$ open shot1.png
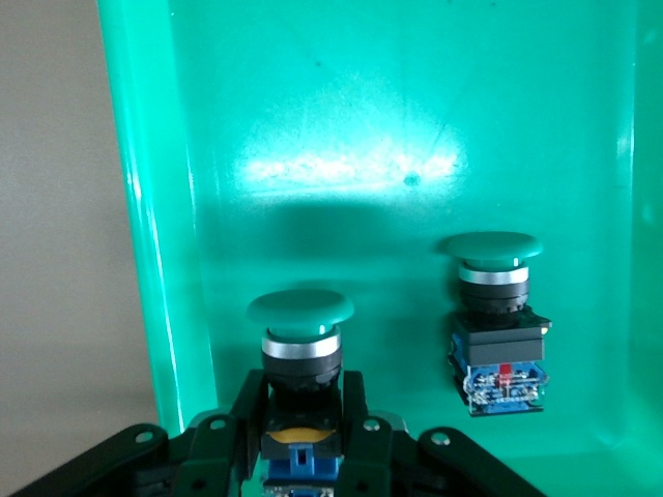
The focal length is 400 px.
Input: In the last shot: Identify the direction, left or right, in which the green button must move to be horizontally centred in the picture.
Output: left
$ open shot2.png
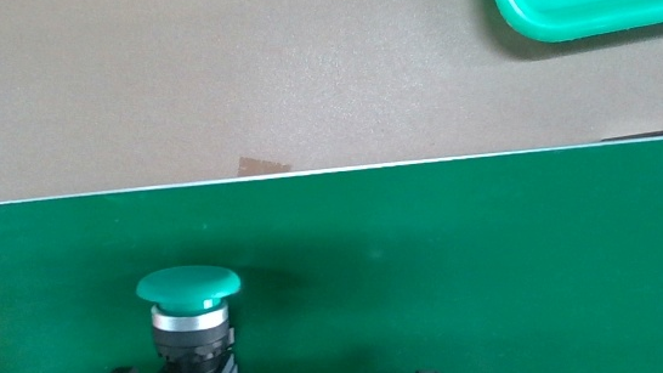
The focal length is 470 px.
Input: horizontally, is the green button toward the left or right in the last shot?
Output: left
